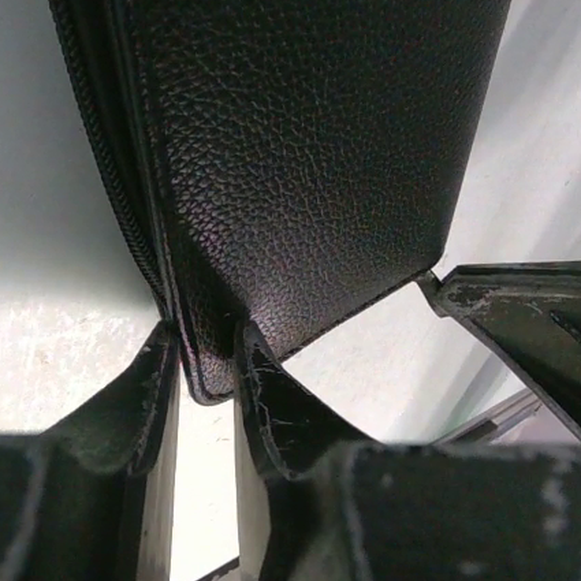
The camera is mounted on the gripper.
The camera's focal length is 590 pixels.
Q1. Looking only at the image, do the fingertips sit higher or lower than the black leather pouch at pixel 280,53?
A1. The fingertips are lower in the image.

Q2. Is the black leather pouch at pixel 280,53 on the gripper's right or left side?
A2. Pretty sure it's right.

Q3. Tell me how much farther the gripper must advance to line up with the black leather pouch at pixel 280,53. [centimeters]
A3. 1.6 cm from the fingertips.

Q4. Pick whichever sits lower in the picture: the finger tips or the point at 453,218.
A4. In the picture, the finger tips appear lower than the point at 453,218.

